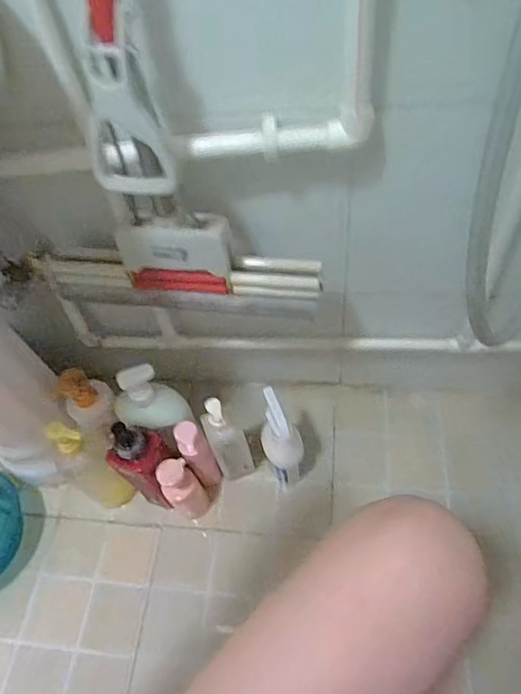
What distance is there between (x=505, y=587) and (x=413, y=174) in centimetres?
65.0

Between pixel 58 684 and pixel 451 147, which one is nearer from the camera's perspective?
pixel 451 147

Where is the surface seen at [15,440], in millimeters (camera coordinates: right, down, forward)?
(-402, 153, 796)

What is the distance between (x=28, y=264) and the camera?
27.56 inches

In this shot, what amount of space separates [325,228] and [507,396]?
50.9cm

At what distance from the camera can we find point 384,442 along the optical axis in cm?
94.0

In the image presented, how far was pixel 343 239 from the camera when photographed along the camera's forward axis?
66.3 centimetres

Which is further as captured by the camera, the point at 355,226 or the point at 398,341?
the point at 398,341

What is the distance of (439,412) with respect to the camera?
38.04 inches

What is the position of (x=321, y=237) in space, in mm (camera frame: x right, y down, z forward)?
(85, -152, 674)

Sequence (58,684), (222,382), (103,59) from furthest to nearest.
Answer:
(222,382), (58,684), (103,59)

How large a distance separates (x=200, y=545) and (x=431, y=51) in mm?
769

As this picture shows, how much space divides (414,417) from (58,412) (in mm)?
670

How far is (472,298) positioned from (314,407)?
60.4 cm

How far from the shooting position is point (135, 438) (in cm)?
72.8

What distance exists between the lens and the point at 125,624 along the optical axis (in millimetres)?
782

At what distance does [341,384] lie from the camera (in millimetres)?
988

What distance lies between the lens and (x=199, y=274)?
2.069ft

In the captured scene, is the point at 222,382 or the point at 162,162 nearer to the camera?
the point at 162,162

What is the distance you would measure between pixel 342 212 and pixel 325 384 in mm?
442

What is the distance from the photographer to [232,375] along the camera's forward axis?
99.2 centimetres

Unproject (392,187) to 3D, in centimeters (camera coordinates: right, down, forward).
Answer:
(15.8, -19.1, 58.2)

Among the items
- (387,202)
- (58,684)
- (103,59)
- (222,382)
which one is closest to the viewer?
(103,59)
